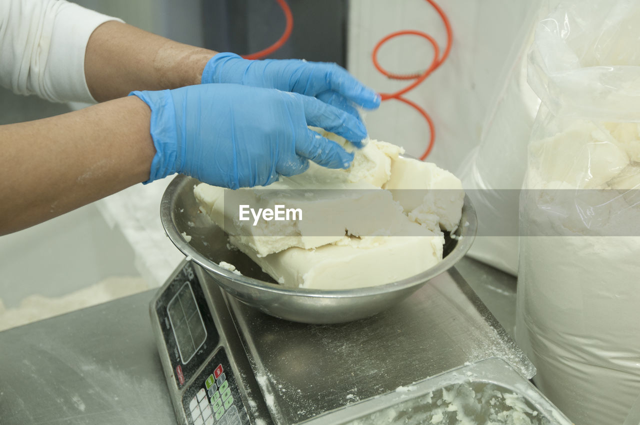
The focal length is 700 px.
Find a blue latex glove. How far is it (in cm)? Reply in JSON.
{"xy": [243, 134], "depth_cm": 63.7}
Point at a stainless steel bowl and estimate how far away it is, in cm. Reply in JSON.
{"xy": [275, 293], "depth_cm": 57.2}
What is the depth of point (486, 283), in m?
0.802
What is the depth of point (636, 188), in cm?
57.5
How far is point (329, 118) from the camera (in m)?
0.660
